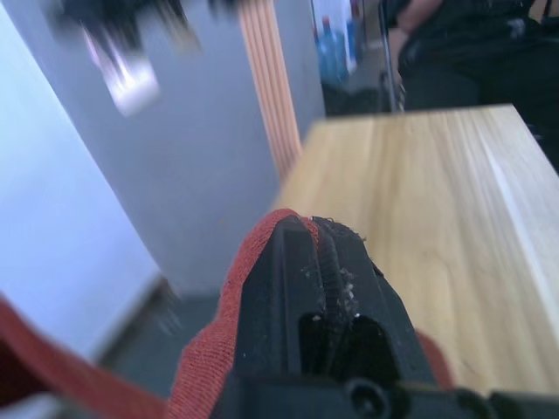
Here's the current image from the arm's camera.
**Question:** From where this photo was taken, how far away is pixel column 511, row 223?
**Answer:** Looks like 0.315 m.

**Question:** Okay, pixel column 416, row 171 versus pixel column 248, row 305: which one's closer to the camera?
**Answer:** It's pixel column 248, row 305.

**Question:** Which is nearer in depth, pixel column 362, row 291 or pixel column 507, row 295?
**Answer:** Pixel column 362, row 291, I think.

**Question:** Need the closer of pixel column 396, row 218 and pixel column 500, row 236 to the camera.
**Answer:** Pixel column 500, row 236 is nearer.

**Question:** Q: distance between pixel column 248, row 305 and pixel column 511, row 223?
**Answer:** That's roughly 0.334 m.

